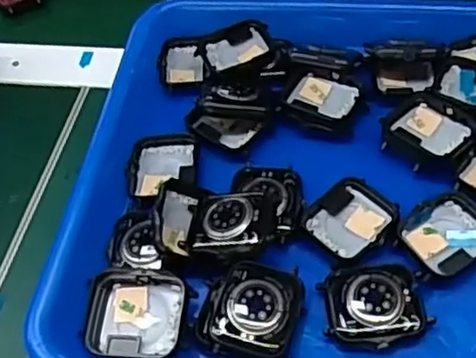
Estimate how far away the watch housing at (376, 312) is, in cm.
28.7
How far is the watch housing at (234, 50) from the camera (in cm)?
39.7
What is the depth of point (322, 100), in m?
0.360
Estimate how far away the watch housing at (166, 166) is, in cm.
34.8
